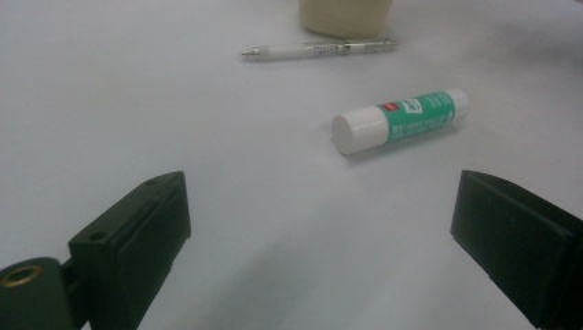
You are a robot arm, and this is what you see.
Based on the image, is the glue stick at (371, 127) less than 2.3 inches across? Answer in JSON.
Answer: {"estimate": true}
Given the location of the white pen at (337, 47), what camera-frame translation (left/right, up/down, forward/back) would bring the glue stick at (371, 127) to it? I need it in inches. No need to be exact. Use signs: + is left and down and forward. Answer in JSON.
Answer: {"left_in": 0, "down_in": -3, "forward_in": 3}
